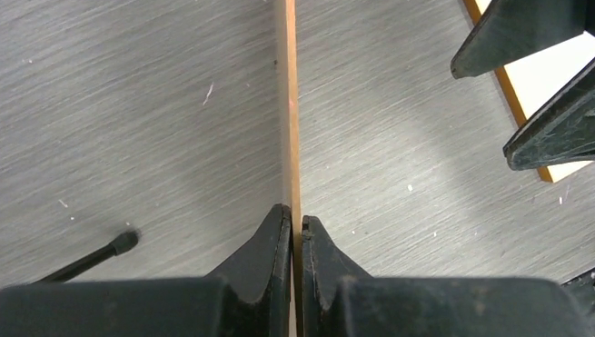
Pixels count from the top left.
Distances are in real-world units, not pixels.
**How far are point [327, 170] and point [514, 202] from each other?**
About 22.6cm

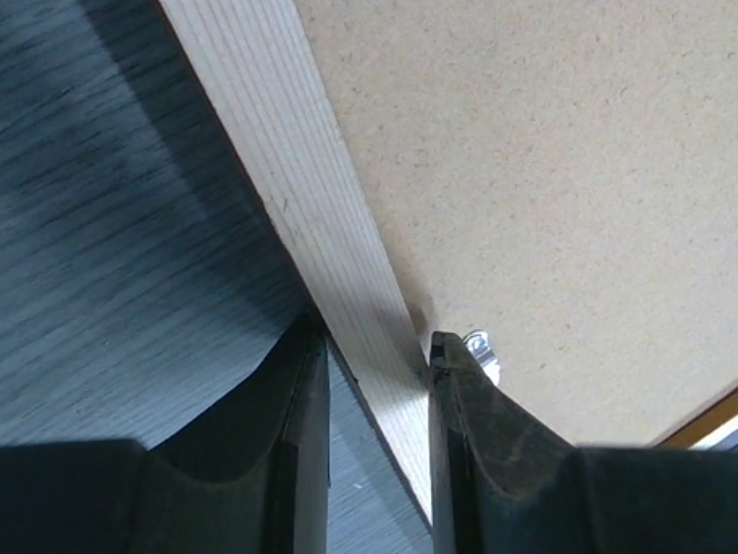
**How far are point [451, 435] and point [554, 99] from each other?**
About 7.2cm

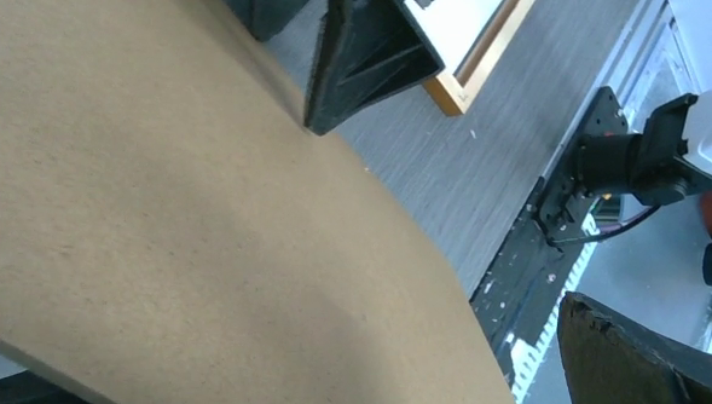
**How far are point [650, 15] and point [613, 148] from each other?**
About 27.1cm

